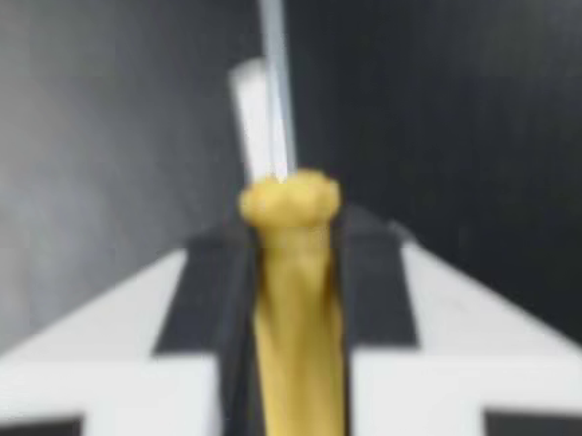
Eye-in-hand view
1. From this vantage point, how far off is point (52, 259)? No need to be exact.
roughly 23 centimetres
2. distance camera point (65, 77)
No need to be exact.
roughly 23 centimetres
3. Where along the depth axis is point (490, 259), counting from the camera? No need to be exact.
roughly 22 centimetres
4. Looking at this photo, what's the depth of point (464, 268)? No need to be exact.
roughly 22 centimetres
